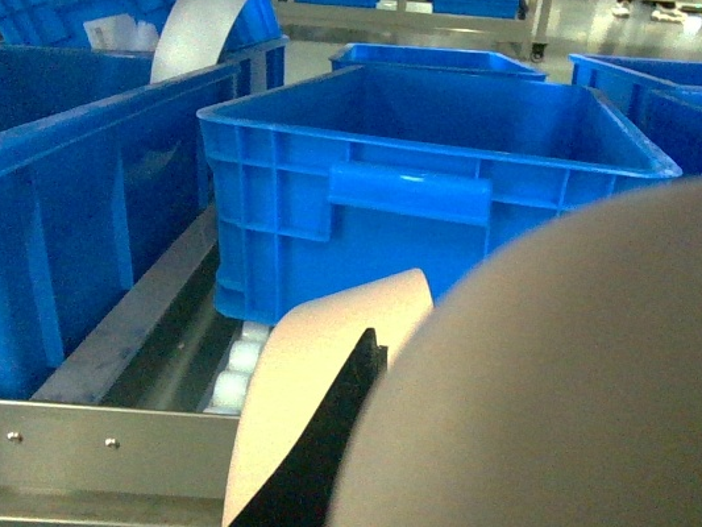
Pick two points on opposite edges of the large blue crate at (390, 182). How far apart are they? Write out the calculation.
Real size ≈ 31.6 cm
Opposite edges: (217, 210), (649, 141)
Size in pixels = √((649 - 217)² + (210 - 141)²) = 437 px
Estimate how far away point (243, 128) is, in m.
0.352
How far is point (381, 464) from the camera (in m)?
0.063
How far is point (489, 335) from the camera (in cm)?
6.2
